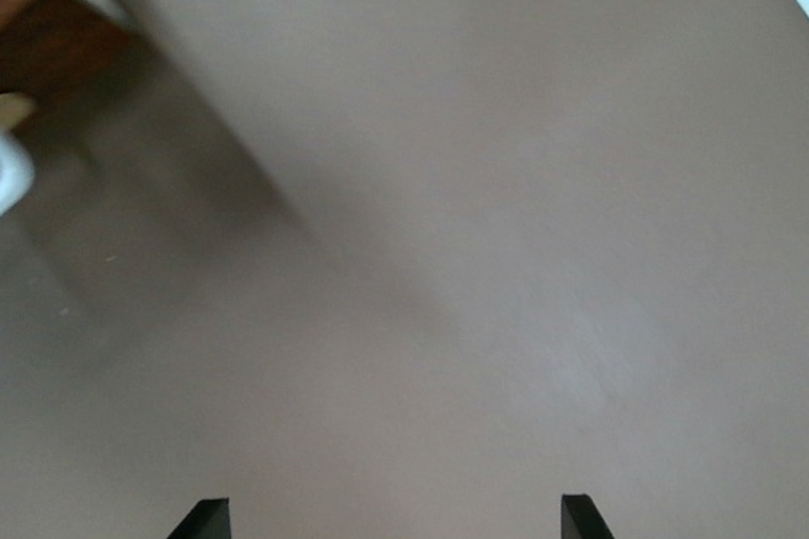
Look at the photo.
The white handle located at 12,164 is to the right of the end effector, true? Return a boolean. False
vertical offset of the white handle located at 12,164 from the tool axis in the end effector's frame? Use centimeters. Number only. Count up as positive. 12.1
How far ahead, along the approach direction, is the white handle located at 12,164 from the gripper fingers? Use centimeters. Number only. 18.7
